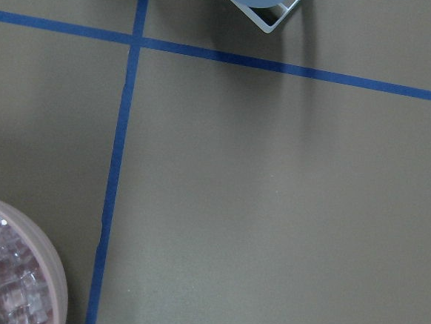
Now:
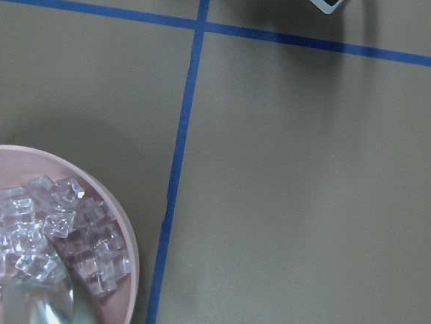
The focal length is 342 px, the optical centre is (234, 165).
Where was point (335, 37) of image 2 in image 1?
[275, 57]
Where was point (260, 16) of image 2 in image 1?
[199, 33]
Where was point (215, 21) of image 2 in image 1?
[152, 36]
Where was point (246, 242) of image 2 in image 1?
[186, 264]
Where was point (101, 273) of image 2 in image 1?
[28, 305]
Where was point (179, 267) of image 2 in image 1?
[116, 292]
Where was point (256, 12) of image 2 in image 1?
[195, 29]
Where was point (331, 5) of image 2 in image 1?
[270, 25]
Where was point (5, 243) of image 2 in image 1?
out of view
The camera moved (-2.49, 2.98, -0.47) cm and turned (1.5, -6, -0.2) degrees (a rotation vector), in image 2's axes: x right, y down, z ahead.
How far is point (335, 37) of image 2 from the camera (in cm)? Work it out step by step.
In image 1: (275, 57)
Lens distortion: small
Without the rotation = (275, 57) rotated by (-1.5, 6, 0.2) degrees = (312, 65)
Shift in y = 65 − 37 = 28 px
Pixels from centre = 65 − 165 = -100 px
Depth = (focal length × move down − pixels from centre × move ahead) ÷ shift = (342 × 2.98 − (-100) × (-0.47)) ÷ 28 = (1019.16 − 47) ÷ 28 = 972.16 ÷ 28 = 34.7 cm
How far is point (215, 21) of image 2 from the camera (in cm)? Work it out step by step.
In image 1: (152, 36)
Lens distortion: small
Without the rotation = (152, 36) rotated by (-1.5, 6, 0.2) degrees = (190, 48)
Shift in y = 48 − 21 = 27 px
Pixels from centre = 48 − 165 = -117 px
Depth = (focal length × move down − pixels from centre × move ahead) ÷ shift = (342 × 2.98 − (-117) × (-0.47)) ÷ 27 = (1019.16 − 54.99) ÷ 27 = 964.17 ÷ 27 = 35.7 cm
